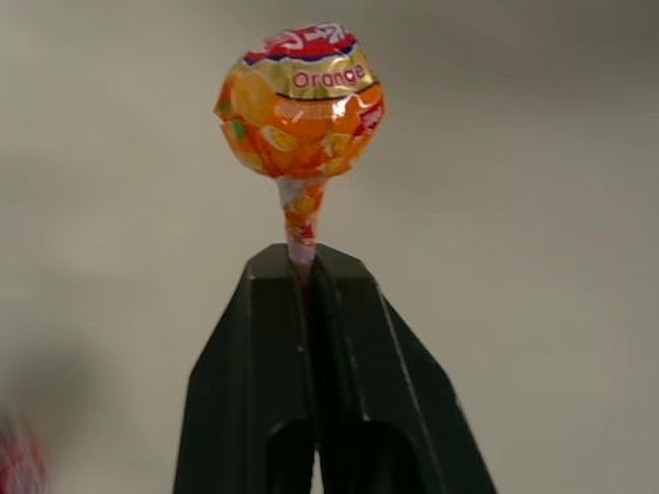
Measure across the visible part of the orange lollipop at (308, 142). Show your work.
Actual size ≈ 2.3 cm
Opposite edges: (257, 171), (383, 103)
Apparent size = √((383 - 257)² + (171 - 103)²) = 143 px
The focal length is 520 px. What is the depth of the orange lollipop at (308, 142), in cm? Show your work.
Distance from the camera = focal length · actual size / apparent size = 520 · 2.3 / 143 = 8.4 cm
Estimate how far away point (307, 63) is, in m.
0.082
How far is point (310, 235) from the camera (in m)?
0.089
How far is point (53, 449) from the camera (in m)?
0.158
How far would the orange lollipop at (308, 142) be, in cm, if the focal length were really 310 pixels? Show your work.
Distance from the camera = focal length · actual size / apparent size = 310 · 2.3 / 143 = 5.0 cm
